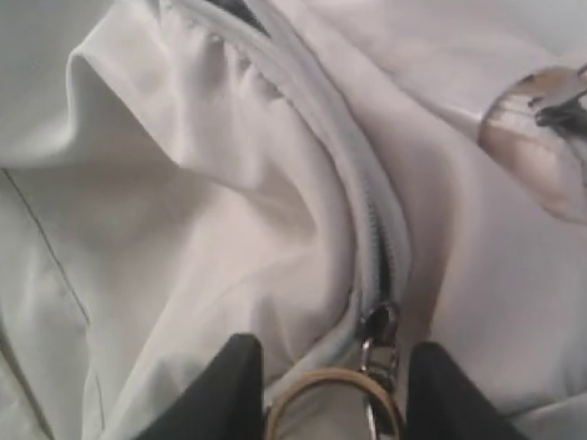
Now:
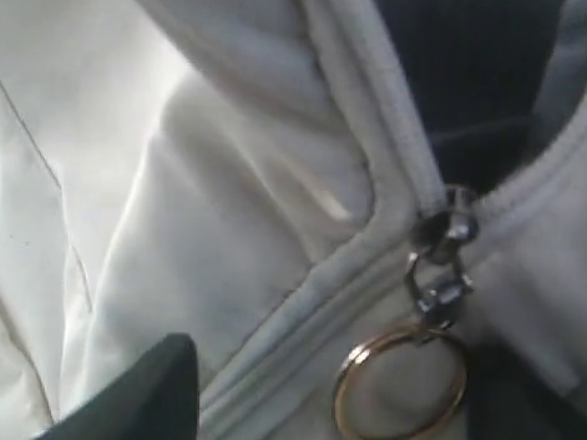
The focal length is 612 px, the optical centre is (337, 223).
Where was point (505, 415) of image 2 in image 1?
on the gripper
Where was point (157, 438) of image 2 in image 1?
on the gripper
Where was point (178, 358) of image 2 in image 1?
on the gripper
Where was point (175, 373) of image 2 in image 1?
on the gripper
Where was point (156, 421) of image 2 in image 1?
on the gripper
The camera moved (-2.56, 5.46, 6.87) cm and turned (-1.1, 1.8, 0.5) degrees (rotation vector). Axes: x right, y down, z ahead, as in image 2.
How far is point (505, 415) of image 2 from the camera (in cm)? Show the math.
In image 1: it moves with the camera, so can't triangulate
Depth by eye ~ 9.9 cm
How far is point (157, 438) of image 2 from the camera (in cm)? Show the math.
In image 1: it moves with the camera, so can't triangulate
Depth by eye ~ 9.5 cm
